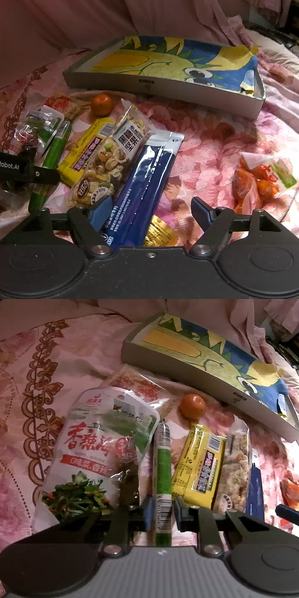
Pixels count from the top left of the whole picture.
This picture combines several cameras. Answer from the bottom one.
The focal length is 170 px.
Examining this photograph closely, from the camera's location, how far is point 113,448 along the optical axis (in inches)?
5.50

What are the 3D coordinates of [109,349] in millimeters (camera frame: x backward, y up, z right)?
(-232, 157, -65)

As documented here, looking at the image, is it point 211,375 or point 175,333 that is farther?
point 175,333

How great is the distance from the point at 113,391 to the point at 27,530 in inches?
6.16

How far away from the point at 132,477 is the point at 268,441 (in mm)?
262

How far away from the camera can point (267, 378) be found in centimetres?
35.6

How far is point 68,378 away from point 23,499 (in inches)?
5.60

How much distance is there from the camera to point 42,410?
157mm

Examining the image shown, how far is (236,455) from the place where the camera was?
0.174 m

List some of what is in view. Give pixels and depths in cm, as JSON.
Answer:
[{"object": "green sausage stick", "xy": [163, 465], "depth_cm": 15.9}, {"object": "seaweed salad bag", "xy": [93, 448], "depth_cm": 13.4}, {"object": "yellow packet", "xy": [198, 465], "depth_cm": 18.4}]

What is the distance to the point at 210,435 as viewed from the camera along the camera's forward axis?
0.206 m

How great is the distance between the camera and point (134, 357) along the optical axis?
22.0 cm

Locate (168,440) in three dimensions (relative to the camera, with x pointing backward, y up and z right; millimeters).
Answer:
(-174, 8, 19)

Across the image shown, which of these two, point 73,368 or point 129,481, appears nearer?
point 129,481

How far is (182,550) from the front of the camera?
0.057 m

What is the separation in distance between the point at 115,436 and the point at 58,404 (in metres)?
0.085

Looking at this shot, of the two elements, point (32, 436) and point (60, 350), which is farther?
point (60, 350)

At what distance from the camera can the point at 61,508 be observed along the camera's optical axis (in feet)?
0.396
